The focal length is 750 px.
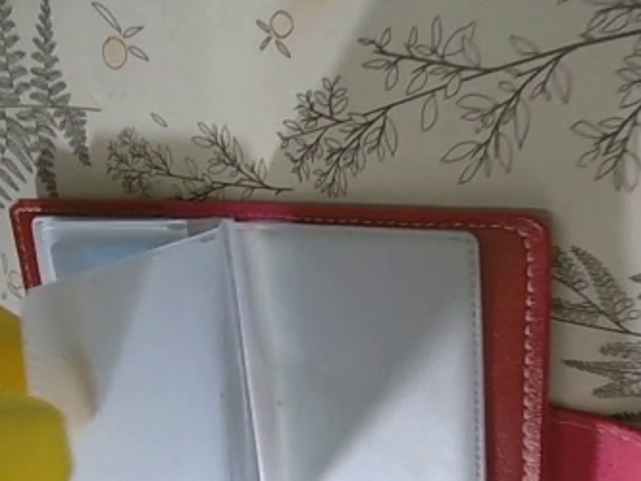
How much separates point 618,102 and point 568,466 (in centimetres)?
7.3

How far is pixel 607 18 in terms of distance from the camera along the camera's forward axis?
0.13 m

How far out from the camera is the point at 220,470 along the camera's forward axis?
0.603 ft

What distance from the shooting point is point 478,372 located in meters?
0.16

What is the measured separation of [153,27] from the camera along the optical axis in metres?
0.19

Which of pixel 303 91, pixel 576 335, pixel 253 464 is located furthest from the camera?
pixel 253 464

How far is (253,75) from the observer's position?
6.89 inches

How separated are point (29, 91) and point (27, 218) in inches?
1.45

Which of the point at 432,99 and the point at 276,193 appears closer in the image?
the point at 432,99

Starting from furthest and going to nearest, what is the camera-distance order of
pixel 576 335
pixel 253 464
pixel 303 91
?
1. pixel 253 464
2. pixel 303 91
3. pixel 576 335

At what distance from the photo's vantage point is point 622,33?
0.435 feet

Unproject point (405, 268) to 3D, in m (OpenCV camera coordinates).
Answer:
(0.018, 0.006, 0.159)

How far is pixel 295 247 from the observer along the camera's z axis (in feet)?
0.56

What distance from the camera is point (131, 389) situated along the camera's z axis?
6.04 inches

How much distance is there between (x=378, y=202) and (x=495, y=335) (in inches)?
1.49

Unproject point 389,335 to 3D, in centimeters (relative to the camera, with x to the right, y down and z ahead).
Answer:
(1.5, 2.1, 16.4)

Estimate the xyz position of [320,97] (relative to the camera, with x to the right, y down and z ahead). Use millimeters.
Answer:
(0, -31, 167)

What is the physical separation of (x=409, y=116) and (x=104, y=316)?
73 millimetres

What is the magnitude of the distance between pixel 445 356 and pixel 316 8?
0.08m

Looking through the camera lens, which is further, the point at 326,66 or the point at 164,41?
the point at 164,41

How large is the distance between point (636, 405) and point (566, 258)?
31 mm

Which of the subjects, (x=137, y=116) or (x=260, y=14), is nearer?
(x=260, y=14)

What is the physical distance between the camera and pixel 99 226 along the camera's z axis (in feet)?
0.68
